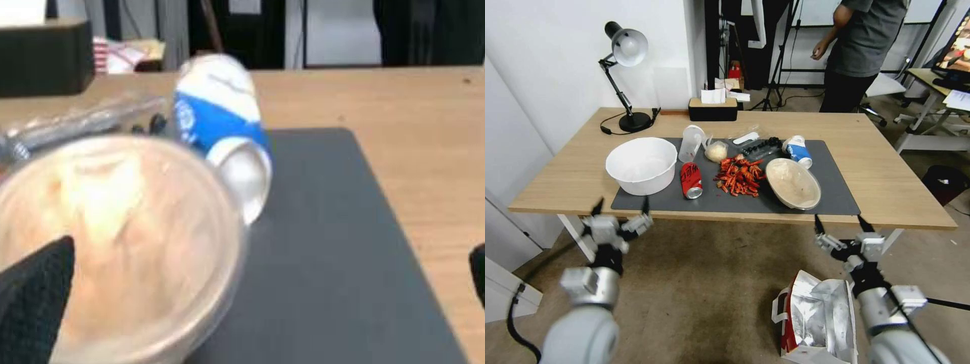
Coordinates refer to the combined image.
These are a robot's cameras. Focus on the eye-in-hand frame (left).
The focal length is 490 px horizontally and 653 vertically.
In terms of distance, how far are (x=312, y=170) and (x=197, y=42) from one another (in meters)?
2.455

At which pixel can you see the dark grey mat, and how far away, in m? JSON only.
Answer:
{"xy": [348, 310], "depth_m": 0.303}

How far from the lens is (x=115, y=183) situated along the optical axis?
33.7cm

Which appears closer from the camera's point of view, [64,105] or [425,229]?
[425,229]

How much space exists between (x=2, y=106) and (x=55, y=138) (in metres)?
0.203

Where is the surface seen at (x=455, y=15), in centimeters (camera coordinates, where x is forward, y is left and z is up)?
(102.1, -43.6, 25.5)

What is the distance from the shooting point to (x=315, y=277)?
1.094 feet

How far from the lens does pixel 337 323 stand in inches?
11.59

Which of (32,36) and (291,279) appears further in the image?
(32,36)

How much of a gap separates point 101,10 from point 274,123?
955 millimetres

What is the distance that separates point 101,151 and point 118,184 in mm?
24

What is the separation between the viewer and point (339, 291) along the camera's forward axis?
32.0 cm

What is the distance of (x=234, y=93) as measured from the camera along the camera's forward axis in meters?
0.445

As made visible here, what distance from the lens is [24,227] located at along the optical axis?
283 mm

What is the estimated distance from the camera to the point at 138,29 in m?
1.788

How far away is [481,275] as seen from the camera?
0.117 metres

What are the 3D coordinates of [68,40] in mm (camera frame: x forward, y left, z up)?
(689, 248, 149)
